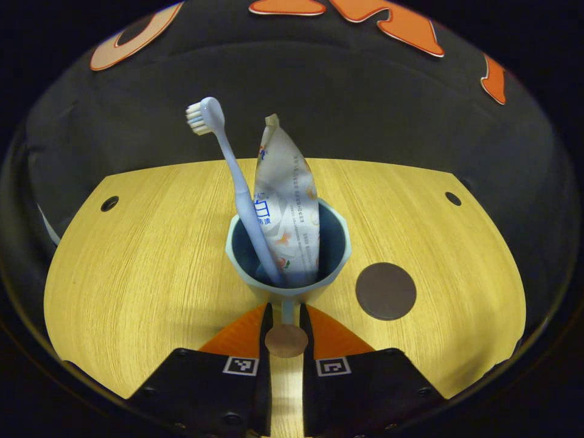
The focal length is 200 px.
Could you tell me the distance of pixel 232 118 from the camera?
331 millimetres

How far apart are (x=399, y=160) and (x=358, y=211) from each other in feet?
0.939

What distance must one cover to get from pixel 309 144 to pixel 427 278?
1.226 ft

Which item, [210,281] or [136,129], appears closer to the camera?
[210,281]

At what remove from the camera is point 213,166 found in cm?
39.2

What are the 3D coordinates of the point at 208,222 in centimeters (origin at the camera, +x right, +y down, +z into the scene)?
(-12.3, 0.6, 26.9)

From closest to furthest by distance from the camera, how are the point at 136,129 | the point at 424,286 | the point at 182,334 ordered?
the point at 182,334, the point at 424,286, the point at 136,129

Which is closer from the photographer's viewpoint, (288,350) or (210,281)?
(288,350)

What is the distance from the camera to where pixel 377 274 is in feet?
0.720

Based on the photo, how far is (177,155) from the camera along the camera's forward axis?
378mm

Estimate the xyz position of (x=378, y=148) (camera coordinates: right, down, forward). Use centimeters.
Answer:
(21.5, -19.8, 41.7)

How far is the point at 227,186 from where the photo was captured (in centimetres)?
34.3

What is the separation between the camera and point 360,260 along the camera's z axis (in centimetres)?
23.4

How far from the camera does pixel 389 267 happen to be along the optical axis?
22.6 centimetres

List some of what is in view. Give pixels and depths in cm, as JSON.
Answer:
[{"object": "bare wooden desktop", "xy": [140, 267], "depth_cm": 20.0}]

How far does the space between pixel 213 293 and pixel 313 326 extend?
0.137m

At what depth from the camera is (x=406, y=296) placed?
0.638ft

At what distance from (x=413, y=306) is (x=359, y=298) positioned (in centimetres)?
7.9
